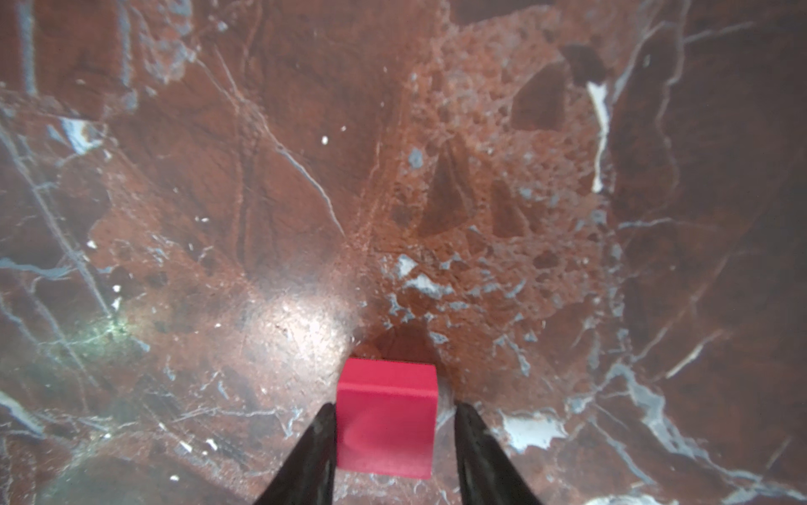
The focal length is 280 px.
check: width of the red cube < 3in?
[A] Yes [B] No
-> [A] Yes
